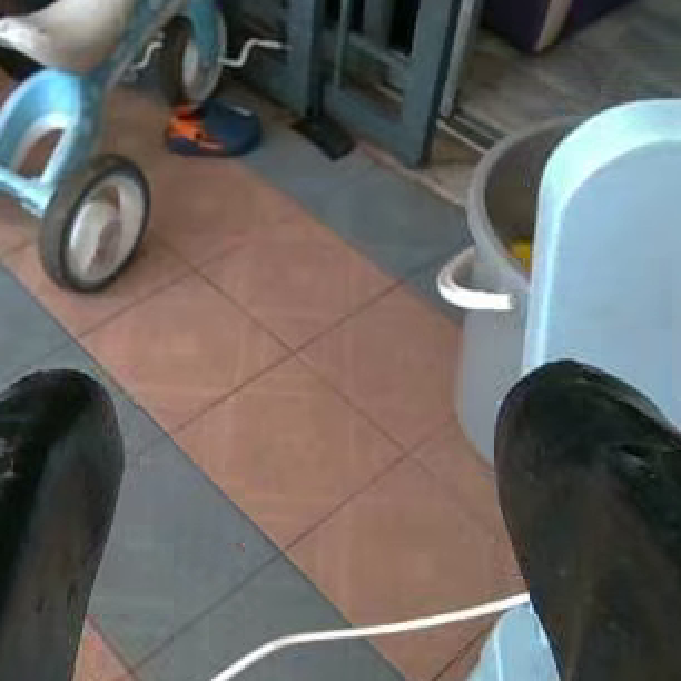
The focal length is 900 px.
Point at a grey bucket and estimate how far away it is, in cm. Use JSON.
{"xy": [484, 281], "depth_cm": 85.3}
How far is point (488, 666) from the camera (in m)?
0.61
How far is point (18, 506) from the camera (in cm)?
7.0
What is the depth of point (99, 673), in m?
0.89
